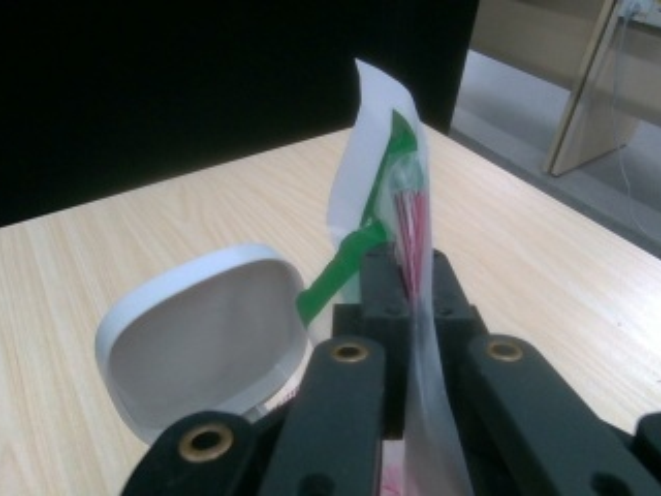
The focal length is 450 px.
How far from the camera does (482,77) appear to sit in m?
2.389

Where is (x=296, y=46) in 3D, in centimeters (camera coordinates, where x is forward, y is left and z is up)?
(95.6, 7.1, 42.7)

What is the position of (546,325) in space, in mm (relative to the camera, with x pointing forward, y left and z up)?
(357, -177, -63)

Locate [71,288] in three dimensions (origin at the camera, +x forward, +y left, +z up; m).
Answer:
(0.386, 0.215, -0.034)

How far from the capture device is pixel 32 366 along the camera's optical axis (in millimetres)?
329

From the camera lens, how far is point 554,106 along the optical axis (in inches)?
83.84

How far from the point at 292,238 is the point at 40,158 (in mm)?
578

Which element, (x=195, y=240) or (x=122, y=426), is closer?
(x=122, y=426)

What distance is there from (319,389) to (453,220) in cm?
42.1

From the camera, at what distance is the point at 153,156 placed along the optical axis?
0.890 meters

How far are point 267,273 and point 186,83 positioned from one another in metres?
0.799

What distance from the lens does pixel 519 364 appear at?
0.065 metres

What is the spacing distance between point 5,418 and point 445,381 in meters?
0.332

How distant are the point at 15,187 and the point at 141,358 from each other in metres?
0.797

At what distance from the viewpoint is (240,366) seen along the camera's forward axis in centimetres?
18.3

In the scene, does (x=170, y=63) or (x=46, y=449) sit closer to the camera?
(x=46, y=449)

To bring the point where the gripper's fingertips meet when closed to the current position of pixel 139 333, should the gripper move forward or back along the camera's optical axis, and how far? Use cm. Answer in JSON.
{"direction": "forward", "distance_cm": 2.7}

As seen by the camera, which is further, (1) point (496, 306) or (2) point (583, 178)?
(2) point (583, 178)

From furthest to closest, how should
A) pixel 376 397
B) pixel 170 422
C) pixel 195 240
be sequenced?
pixel 195 240 → pixel 170 422 → pixel 376 397

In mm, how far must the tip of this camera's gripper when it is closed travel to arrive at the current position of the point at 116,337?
83

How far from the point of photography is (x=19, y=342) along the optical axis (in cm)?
34.5

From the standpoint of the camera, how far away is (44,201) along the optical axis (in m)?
0.814

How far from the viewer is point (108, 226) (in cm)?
44.7

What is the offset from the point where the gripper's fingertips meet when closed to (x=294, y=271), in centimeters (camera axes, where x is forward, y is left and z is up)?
(5.8, 2.9, -0.2)

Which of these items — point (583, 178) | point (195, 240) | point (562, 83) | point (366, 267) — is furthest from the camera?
point (583, 178)

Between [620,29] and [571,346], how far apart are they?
140.7cm

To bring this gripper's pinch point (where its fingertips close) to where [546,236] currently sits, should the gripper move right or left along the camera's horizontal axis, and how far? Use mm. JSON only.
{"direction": "right", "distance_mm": 203}
